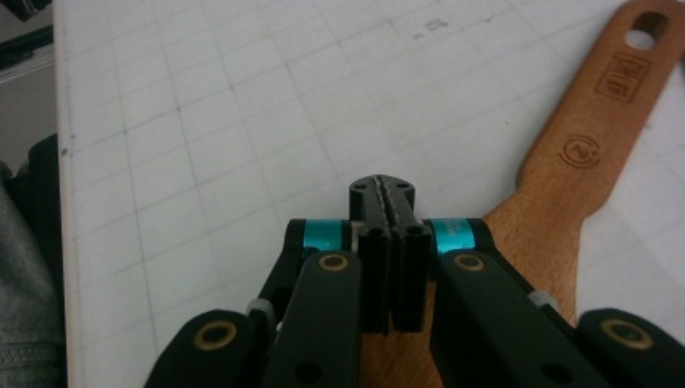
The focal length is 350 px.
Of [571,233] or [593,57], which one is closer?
[571,233]

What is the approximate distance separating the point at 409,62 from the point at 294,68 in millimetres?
47

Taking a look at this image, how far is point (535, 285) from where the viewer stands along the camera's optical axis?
0.281 ft

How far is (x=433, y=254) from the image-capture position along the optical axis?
0.254 feet

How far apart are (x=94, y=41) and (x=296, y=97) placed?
0.12 m

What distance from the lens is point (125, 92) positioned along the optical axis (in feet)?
0.51

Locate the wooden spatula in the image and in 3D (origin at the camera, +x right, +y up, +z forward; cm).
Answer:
(579, 162), at (7.4, 1.0, 10.9)

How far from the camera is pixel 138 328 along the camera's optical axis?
111mm

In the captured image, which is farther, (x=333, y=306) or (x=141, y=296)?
(x=141, y=296)

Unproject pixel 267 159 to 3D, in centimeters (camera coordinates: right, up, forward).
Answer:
(-2.8, 1.3, 13.0)

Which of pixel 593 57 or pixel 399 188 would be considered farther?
pixel 593 57

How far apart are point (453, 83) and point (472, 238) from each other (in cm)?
7.6

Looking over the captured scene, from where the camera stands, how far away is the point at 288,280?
2.91 inches

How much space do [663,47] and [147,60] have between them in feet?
0.67

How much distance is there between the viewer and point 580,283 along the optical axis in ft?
0.32

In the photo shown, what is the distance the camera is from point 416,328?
0.250 feet

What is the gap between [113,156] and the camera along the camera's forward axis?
0.14m

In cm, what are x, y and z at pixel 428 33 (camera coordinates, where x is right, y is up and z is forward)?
(3.6, 6.6, 14.4)
